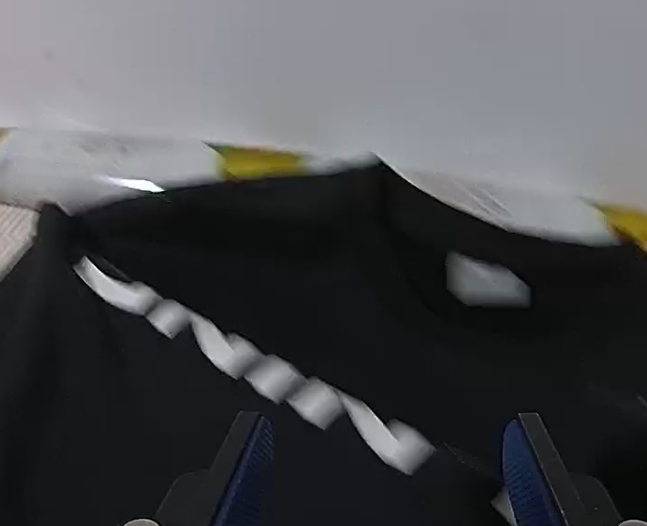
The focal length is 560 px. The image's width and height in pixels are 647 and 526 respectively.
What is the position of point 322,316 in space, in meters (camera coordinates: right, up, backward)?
(-0.001, -0.026, -0.276)

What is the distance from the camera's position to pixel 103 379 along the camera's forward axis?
0.809 feet

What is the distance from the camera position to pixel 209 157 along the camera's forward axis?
346 millimetres

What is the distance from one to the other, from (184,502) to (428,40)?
30.6 cm

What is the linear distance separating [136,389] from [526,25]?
0.958 feet

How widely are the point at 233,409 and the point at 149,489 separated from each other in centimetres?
5.2

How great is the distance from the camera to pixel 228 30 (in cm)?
34.5

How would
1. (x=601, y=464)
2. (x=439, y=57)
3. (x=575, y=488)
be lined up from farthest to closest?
(x=439, y=57), (x=601, y=464), (x=575, y=488)

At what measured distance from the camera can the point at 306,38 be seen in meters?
0.34

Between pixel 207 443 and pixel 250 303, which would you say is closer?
pixel 207 443

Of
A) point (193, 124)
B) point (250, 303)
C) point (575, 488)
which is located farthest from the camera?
point (193, 124)

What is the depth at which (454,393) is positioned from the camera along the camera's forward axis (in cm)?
24.5

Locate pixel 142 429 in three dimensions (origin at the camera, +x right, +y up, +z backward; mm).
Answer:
(-81, -72, -229)

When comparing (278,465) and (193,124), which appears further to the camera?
(193,124)

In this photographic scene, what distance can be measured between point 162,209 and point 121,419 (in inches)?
4.96

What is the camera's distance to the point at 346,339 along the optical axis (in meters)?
0.27

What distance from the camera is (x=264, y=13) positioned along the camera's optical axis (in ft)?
1.09

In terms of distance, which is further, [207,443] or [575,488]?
[207,443]

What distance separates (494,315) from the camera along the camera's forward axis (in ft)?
0.90

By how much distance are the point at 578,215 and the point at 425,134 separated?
11.3cm

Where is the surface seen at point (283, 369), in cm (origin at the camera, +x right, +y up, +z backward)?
(-1.9, -4.8, -25.4)

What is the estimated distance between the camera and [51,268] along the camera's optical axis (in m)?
0.29

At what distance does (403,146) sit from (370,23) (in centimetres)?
8.6
